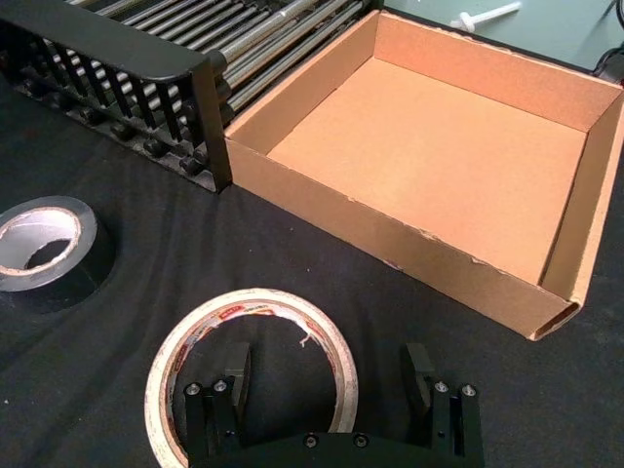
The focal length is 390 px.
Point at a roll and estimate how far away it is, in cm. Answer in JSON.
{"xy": [63, 275], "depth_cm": 18.4}
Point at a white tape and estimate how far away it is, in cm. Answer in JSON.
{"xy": [230, 306], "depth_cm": 19.6}
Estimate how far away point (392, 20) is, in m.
0.321
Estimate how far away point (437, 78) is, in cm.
33.1
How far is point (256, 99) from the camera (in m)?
0.242
